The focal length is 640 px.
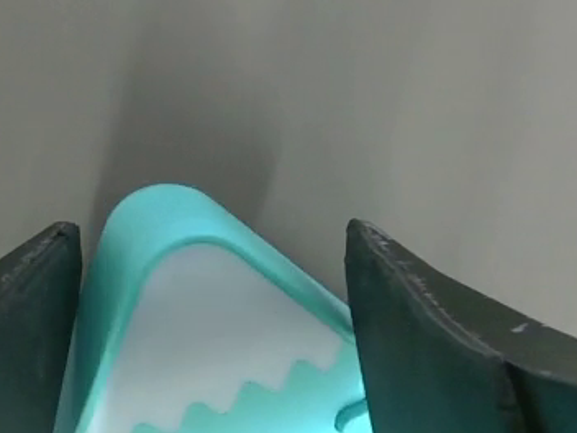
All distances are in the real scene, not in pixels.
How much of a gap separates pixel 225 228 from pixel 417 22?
0.093m

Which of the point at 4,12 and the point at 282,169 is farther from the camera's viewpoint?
the point at 282,169

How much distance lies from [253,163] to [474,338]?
0.099 metres

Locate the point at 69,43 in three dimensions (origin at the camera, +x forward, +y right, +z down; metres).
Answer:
(0.152, -0.055, -0.043)

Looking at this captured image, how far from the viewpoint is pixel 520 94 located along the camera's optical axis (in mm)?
204

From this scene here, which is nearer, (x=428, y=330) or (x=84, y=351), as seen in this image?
(x=428, y=330)

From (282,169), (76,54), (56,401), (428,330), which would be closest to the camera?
(428,330)

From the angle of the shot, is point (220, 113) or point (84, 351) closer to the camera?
point (84, 351)

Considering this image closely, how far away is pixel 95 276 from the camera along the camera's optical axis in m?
0.144

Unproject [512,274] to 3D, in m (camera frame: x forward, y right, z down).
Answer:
(0.213, 0.069, 0.018)

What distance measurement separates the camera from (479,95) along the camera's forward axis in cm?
19.9

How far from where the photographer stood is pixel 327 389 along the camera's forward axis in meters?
0.144

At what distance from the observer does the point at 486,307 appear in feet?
0.326

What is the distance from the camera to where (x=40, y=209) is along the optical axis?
156 mm

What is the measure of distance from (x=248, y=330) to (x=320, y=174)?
6.2 centimetres

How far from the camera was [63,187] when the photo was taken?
0.157 metres

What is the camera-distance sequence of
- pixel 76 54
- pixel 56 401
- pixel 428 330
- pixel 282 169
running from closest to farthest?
pixel 428 330 < pixel 56 401 < pixel 76 54 < pixel 282 169

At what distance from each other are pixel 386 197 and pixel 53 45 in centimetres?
10.3

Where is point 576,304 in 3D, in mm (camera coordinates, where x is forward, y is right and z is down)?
(225, 93, 28)

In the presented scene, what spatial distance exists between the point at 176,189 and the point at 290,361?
51mm

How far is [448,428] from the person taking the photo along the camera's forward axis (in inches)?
3.52

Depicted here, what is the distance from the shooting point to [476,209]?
0.671 ft

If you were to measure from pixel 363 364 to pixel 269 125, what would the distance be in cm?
7.0
